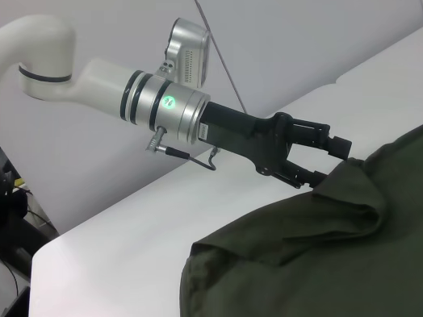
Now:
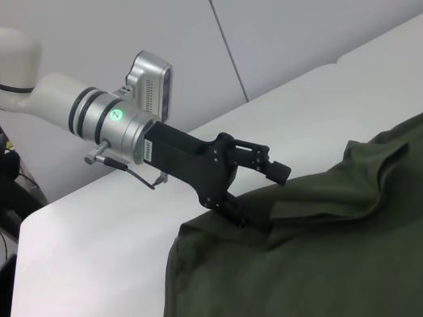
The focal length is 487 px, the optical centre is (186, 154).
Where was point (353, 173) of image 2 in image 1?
[359, 186]
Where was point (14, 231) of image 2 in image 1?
[25, 268]
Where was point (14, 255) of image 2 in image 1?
[26, 289]
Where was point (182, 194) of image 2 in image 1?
[192, 218]
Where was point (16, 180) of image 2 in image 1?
[25, 217]
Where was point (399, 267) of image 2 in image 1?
[411, 274]
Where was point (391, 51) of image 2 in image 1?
[388, 68]
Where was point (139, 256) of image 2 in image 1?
[152, 281]
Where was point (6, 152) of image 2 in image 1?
[14, 190]
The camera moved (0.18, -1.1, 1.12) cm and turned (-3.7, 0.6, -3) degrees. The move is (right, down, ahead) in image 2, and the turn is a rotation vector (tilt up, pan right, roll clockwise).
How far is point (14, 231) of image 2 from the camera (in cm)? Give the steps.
Match in image 1: (25, 268)
Lens distortion: small
Corrected for the turn = (25, 268) rotated by (3.7, -0.6, 3) degrees = (16, 227)
Parallax in y = 227 - 231 = -4 px, too small to triangulate
Depth ≈ 169.6 cm
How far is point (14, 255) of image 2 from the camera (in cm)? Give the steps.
Match in image 1: (26, 289)
Lens distortion: small
Corrected for the turn = (26, 289) rotated by (3.7, -0.6, 3) degrees = (17, 248)
Parallax in y = 248 - 255 = -7 px, too small to triangulate
Depth ≈ 71.1 cm
